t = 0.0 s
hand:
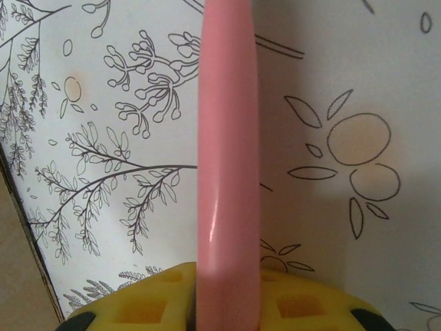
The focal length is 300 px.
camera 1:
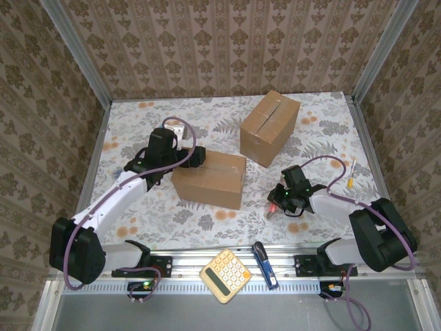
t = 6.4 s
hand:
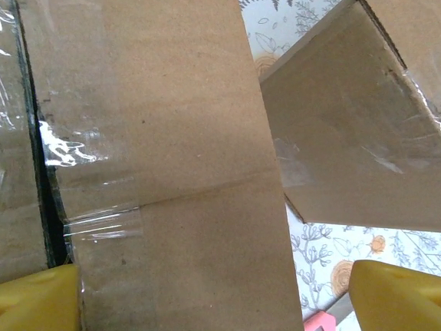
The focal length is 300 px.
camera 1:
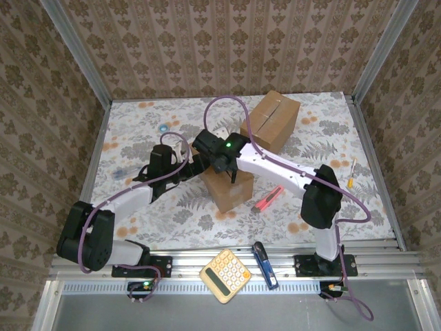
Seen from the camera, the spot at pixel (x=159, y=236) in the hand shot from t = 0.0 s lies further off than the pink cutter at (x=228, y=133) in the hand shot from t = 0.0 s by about 4.8 cm.
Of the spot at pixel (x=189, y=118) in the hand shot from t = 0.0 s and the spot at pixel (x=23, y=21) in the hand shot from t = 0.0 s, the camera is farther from the spot at pixel (x=23, y=21) in the hand shot from t = 0.0 s.
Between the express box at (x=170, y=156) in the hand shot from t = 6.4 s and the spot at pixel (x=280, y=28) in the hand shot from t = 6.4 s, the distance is 27.2 cm.
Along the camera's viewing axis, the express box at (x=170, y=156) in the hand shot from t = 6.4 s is 8.8 cm out.
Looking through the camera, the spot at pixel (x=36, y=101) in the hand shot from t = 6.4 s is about 7.8 cm away.
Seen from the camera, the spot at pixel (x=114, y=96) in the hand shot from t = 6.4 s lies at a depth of 8.4 cm.
